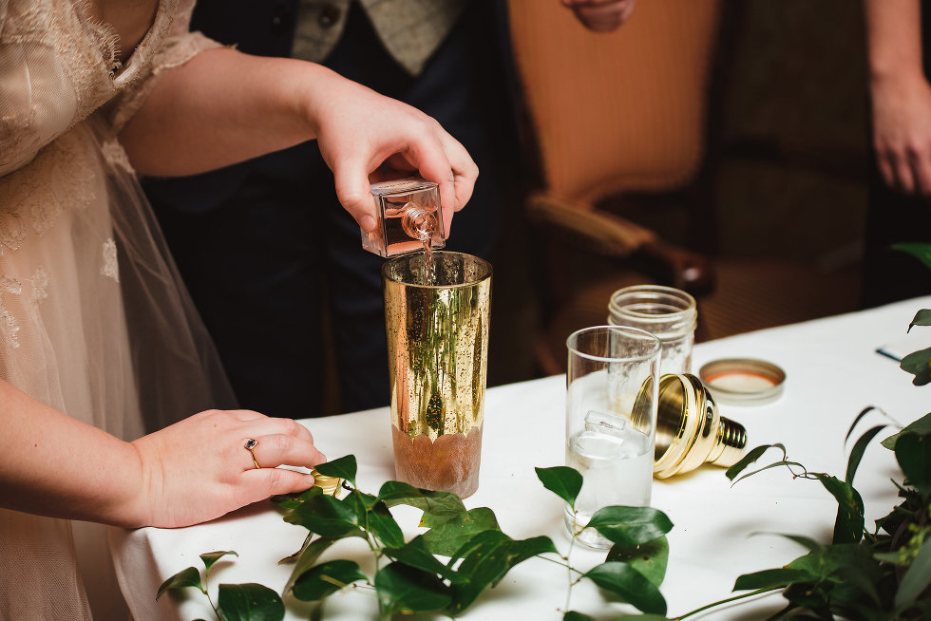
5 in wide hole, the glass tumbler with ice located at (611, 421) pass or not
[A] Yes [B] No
[A] Yes
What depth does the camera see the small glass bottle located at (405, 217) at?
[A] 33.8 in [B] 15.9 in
[A] 33.8 in
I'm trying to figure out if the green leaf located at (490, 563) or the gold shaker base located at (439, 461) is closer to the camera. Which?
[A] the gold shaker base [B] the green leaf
[B] the green leaf
